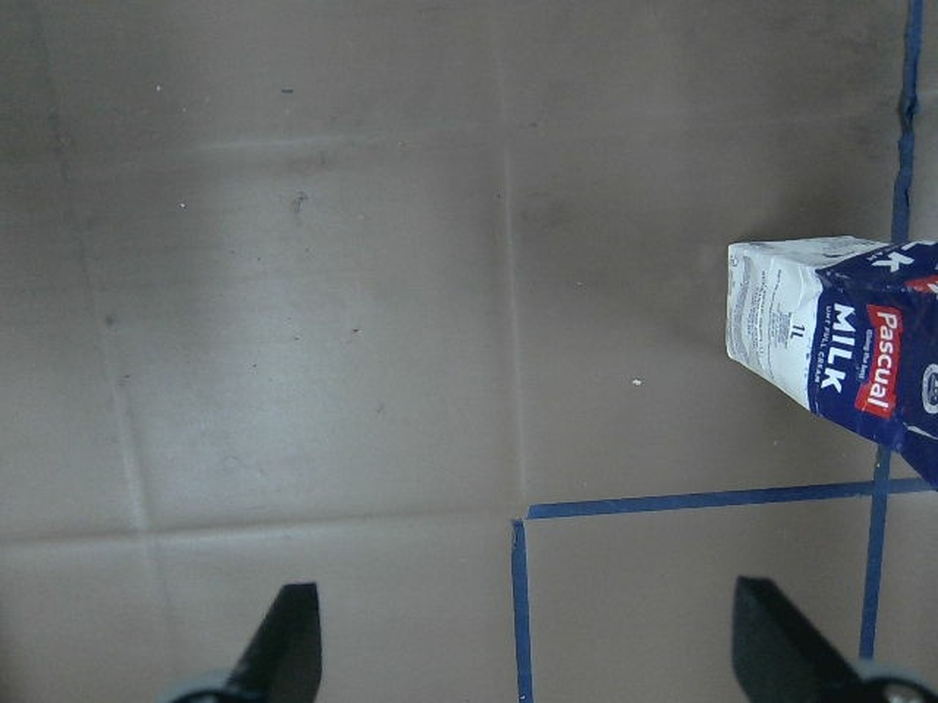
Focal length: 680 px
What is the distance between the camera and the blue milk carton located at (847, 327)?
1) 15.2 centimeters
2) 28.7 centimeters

2) 28.7 centimeters

